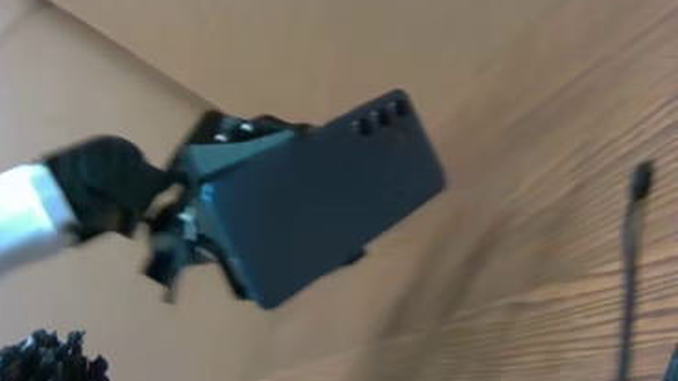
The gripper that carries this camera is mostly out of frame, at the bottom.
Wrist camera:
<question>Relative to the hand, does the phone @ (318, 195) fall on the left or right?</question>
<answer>The phone @ (318, 195)? left.</answer>
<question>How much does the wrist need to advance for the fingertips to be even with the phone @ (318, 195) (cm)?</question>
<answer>Looks like 22.9 cm.</answer>
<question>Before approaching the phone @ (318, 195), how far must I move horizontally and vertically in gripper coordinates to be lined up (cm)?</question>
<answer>You'd move 3.5 cm to the left and 9.6 cm down.</answer>
